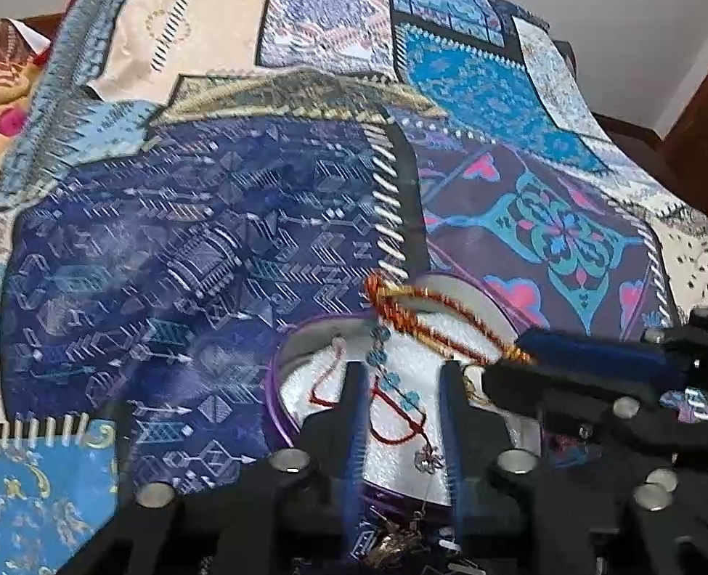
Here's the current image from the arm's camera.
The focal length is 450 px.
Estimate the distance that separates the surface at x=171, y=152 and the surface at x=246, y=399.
13.2 cm
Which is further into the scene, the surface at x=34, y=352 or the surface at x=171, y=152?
The surface at x=171, y=152
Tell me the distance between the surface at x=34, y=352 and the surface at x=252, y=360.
9.9 cm
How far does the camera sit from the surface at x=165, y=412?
14.9 cm
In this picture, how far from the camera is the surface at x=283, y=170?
21.7 cm
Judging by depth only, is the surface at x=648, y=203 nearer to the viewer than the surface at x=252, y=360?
No
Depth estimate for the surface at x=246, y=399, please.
16.2 cm
